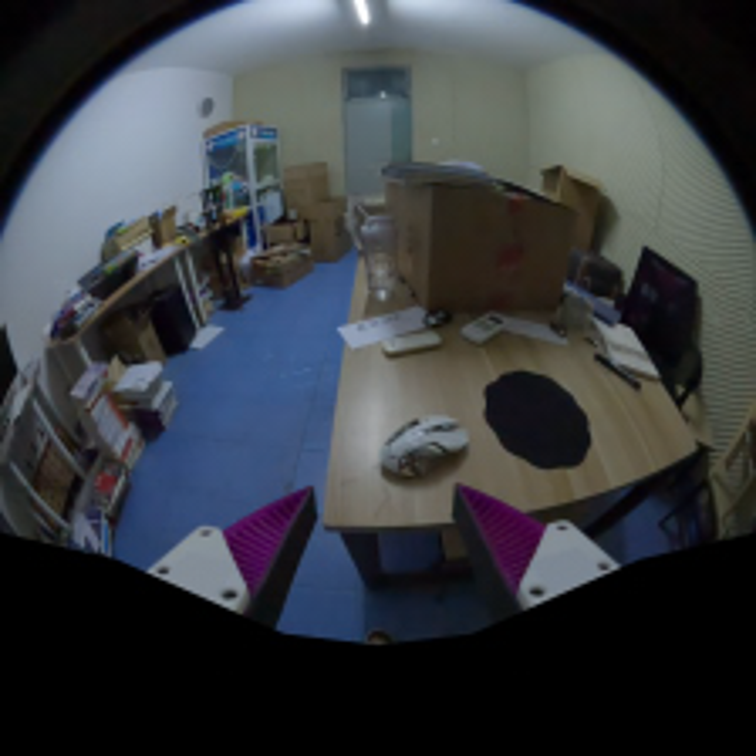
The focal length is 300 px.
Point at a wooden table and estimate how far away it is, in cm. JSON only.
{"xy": [507, 484], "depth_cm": 35.2}
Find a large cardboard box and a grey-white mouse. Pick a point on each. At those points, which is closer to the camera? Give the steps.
Large cardboard box: pixel (480, 237), depth ≈ 57.3 cm
Grey-white mouse: pixel (423, 443), depth ≈ 36.5 cm
Depths: 36.5 < 57.3
Closer: grey-white mouse
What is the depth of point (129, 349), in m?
1.476
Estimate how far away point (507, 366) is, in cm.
54.1
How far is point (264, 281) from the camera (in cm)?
268.7
